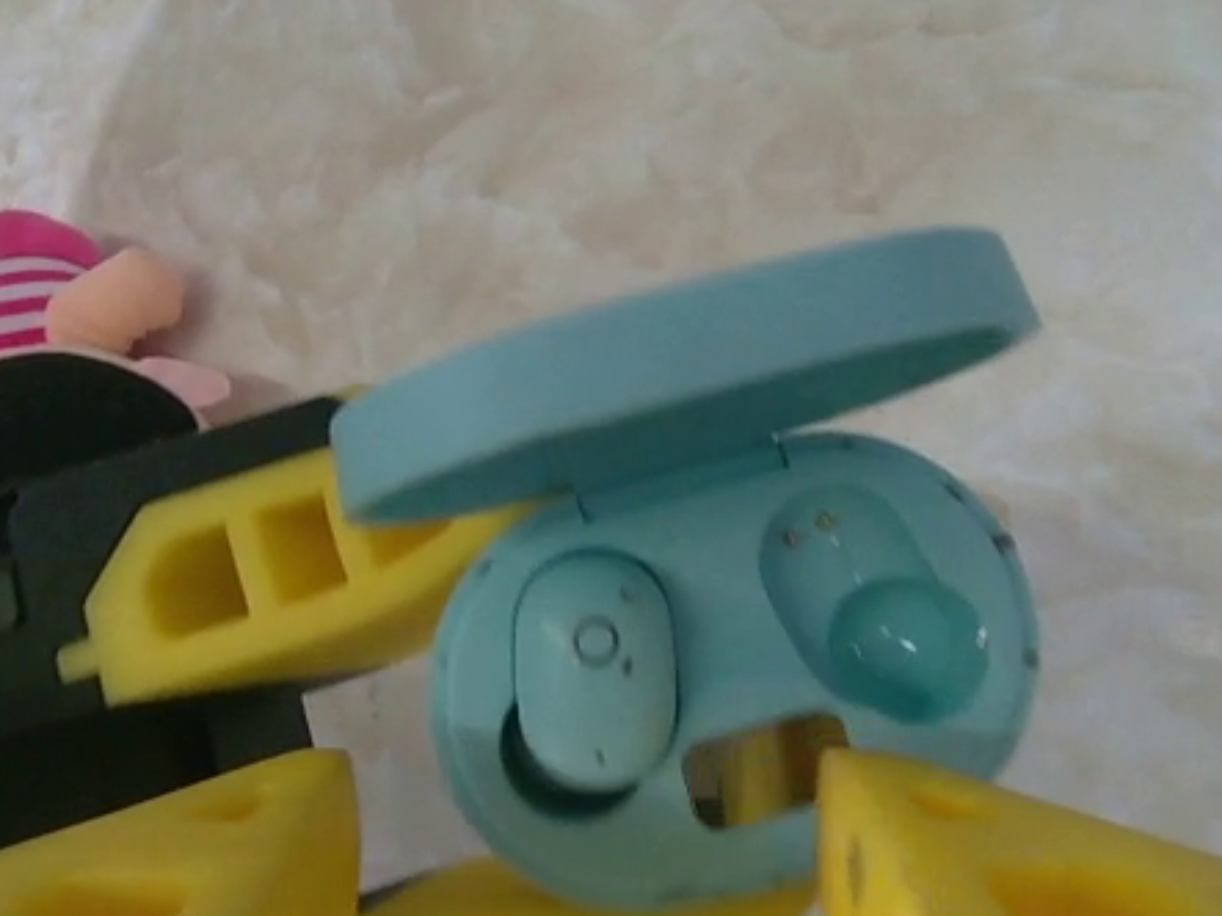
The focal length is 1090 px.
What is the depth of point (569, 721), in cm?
9.8
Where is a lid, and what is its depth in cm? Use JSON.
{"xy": [594, 398], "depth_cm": 7.3}
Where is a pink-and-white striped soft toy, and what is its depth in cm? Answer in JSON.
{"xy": [17, 285], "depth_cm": 34.1}
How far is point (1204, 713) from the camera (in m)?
0.198
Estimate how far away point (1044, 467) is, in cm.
22.0
